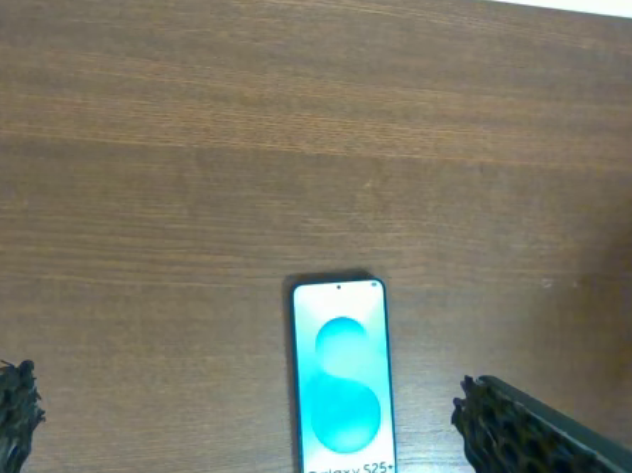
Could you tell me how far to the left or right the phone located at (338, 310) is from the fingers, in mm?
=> Compared with the fingertips, the phone located at (338, 310) sits off to the side by 63 mm to the right.
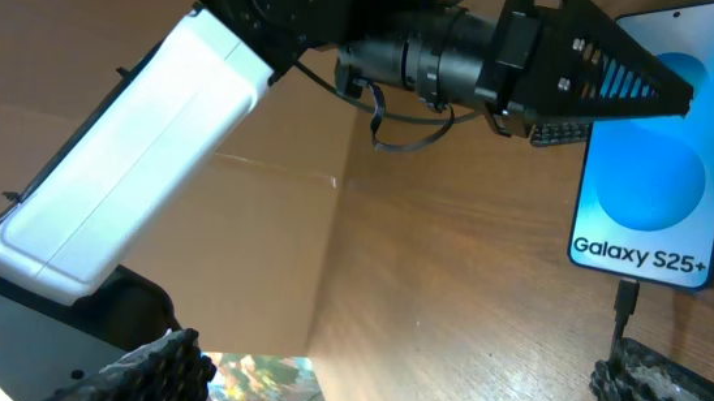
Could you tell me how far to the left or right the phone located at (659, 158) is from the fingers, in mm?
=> Compared with the fingertips, the phone located at (659, 158) sits off to the side by 147 mm to the right.
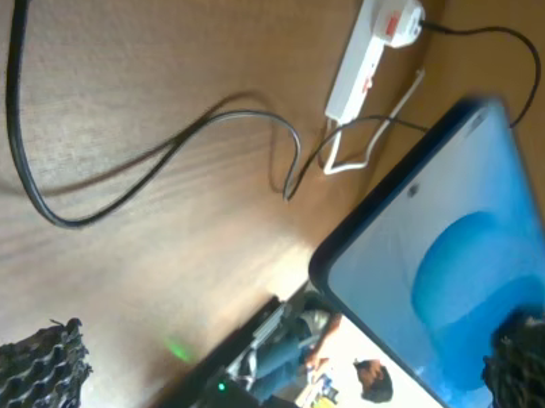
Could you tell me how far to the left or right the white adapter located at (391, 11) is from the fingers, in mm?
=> Compared with the fingertips, the white adapter located at (391, 11) sits off to the side by 97 mm to the right.
